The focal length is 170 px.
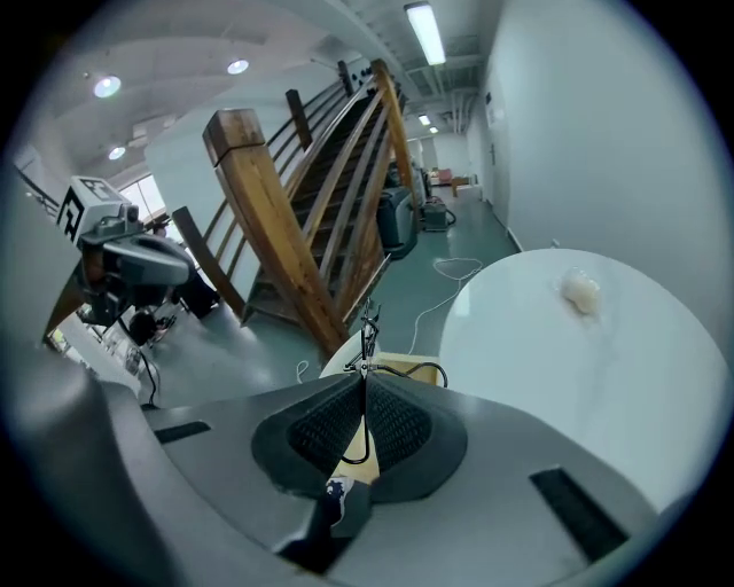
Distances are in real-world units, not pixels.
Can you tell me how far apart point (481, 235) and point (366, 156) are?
5.572 feet

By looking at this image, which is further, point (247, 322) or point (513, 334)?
point (247, 322)

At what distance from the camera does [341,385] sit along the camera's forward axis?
8.7 centimetres

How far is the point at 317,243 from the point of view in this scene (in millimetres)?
1533

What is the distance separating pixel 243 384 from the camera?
1060 mm

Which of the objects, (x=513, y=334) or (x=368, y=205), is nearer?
(x=513, y=334)

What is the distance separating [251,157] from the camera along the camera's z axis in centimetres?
41.2

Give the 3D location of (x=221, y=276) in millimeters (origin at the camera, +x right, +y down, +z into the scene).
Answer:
(-1462, -120, 1441)

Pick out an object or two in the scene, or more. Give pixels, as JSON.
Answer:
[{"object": "thin black eyelash curler", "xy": [368, 331]}]

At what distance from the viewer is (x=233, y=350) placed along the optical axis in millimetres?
1370

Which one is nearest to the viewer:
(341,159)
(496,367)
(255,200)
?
(496,367)

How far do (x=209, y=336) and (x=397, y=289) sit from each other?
2.256 metres

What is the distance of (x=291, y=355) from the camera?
1.183 metres

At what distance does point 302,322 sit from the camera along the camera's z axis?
0.823 meters

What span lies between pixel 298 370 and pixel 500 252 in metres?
2.126

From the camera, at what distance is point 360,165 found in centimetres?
107.6

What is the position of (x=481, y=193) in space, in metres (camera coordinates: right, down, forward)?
(3.015, -2.543, 3.774)

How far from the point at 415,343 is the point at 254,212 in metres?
1.039
